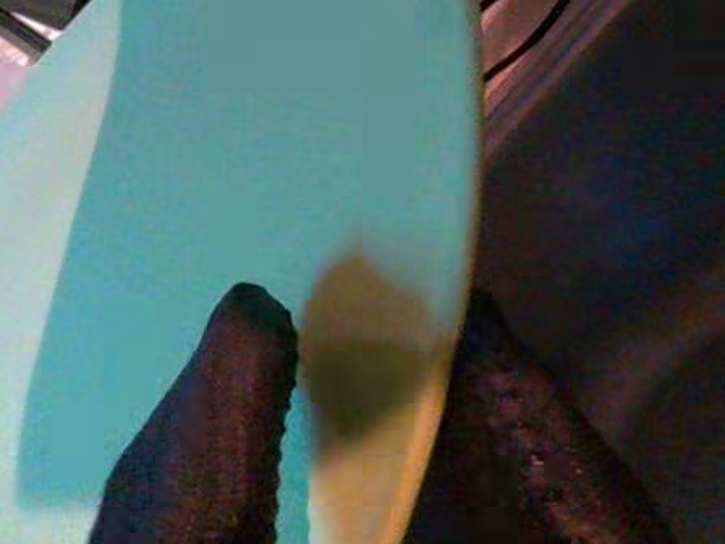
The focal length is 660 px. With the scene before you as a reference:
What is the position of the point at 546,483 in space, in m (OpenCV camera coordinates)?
(0.018, 0.021, 0.067)

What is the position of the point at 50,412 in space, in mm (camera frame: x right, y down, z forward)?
(-82, 37, 165)

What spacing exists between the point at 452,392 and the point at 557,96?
33.3 cm

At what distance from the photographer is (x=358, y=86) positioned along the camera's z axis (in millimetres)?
115

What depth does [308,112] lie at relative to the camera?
0.126 meters

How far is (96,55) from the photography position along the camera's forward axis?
0.682ft

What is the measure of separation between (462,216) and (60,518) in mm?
125

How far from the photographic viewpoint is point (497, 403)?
7.3cm

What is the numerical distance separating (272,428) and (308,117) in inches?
2.83

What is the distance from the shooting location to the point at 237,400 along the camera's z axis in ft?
0.233

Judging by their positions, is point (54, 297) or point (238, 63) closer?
point (238, 63)

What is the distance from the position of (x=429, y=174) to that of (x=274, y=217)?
40mm

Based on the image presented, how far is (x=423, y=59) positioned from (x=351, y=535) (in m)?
0.072

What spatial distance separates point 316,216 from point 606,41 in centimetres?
29.8

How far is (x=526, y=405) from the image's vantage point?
72 mm

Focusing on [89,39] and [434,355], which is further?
[89,39]

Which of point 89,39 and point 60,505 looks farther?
point 89,39

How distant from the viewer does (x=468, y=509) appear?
7.1cm

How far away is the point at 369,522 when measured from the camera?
0.085 meters

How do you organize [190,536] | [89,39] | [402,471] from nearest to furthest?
[190,536]
[402,471]
[89,39]

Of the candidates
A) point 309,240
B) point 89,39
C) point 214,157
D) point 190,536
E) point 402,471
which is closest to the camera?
point 190,536

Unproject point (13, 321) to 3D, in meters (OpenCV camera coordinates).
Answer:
(-0.108, 0.015, 0.194)

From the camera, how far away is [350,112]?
115 mm
